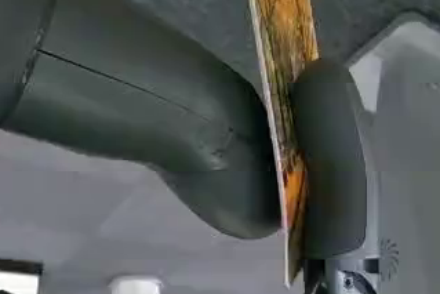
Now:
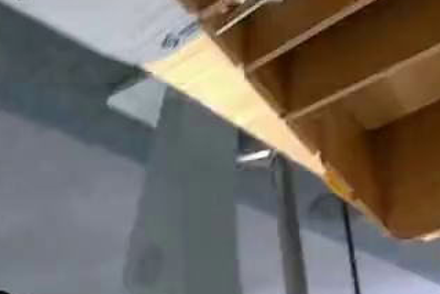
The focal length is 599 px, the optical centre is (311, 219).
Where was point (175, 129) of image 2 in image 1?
[397, 99]
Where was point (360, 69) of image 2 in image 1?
out of view
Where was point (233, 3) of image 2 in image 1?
out of view
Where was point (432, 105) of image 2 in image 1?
out of view
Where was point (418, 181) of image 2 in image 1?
out of view
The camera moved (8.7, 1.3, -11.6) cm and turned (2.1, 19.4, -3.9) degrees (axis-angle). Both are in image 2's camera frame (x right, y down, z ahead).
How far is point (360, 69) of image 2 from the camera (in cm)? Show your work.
Match in image 1: out of view, so can't triangulate
Depth ≈ 22.2 cm
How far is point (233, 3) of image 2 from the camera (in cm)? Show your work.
Match in image 1: out of view, so can't triangulate
Depth ≈ 20.8 cm
